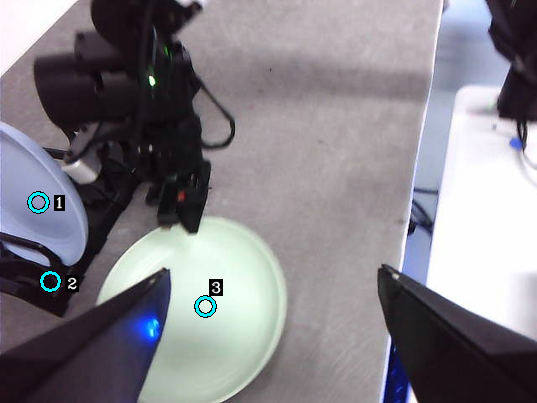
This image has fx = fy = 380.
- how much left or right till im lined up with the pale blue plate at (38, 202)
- left 27.4 cm
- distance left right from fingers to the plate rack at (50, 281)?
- left 26.3 cm
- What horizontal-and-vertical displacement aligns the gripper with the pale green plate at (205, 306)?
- left 7.7 cm / down 18.5 cm
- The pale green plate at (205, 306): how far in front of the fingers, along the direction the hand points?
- 24.9 cm
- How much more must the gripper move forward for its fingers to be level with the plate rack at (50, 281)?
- 28.1 cm
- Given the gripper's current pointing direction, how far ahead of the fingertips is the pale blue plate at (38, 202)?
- 30.9 cm
